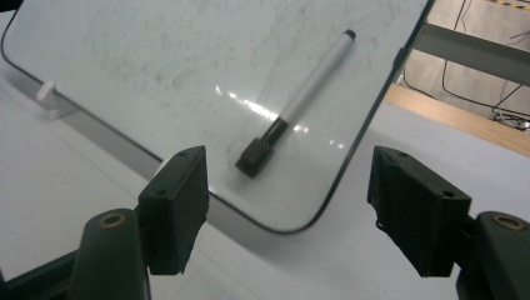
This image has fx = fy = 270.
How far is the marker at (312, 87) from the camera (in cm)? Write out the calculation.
Physical span ≈ 12.2 cm
Endpoints: (242, 171), (356, 36)
Apparent span = √((356 − 242)² + (171 − 36)²) = 177 px
Distance from the camera = focal length × physical span / apparent span = 270 × 12.2 / 177 = 18.6 cm
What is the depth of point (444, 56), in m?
1.431
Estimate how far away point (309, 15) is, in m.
0.201
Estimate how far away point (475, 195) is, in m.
0.262
